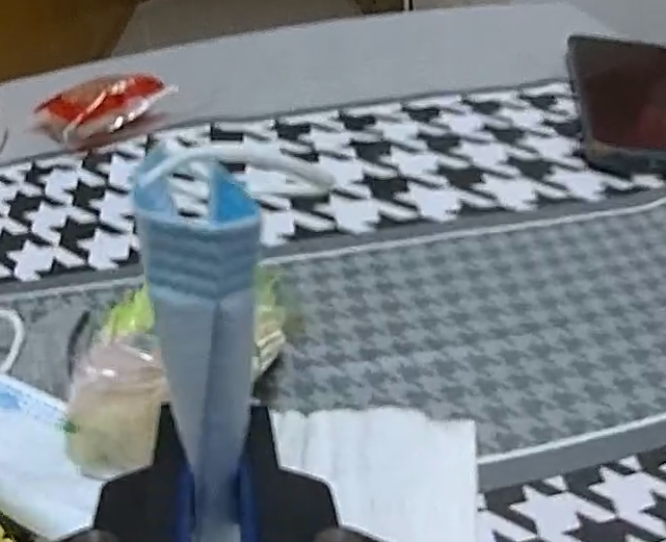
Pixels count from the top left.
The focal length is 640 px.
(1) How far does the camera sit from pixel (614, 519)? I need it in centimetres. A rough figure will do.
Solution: 15 centimeters
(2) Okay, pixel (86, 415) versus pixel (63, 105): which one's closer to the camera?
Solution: pixel (86, 415)
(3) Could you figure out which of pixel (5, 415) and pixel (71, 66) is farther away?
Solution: pixel (71, 66)
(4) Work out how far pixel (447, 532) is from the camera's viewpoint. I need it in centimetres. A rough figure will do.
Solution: 15 centimeters
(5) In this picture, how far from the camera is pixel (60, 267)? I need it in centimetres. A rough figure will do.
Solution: 26 centimeters
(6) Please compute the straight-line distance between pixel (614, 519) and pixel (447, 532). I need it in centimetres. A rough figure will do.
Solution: 5 centimeters
